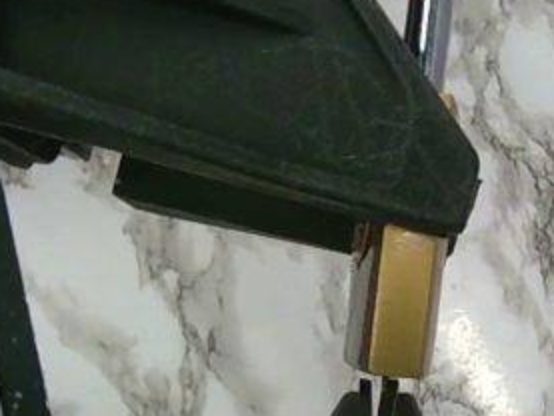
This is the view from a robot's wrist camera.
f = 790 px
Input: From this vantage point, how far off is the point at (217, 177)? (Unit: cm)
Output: It's about 12.0 centimeters away.
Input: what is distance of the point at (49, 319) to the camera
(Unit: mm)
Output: Approximately 501 millimeters.
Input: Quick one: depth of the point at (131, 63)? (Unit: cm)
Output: The point at (131, 63) sits about 12.0 centimeters away.
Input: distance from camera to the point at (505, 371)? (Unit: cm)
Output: It's roughly 39.7 centimeters from the lens.
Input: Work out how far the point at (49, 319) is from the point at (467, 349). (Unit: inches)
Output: I get 10.1 inches.
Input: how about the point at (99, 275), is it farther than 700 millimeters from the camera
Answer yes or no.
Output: no
